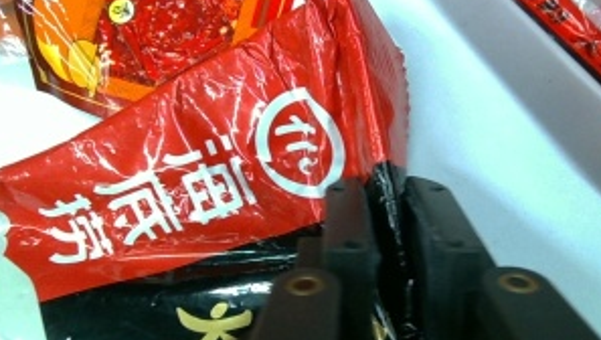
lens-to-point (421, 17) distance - 4.8 inches
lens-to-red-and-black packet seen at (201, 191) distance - 3.7 inches
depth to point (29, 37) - 6.1 inches
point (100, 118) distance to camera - 6.1 inches
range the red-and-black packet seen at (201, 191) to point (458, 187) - 2.5 inches
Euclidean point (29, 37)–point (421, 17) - 5.0 inches
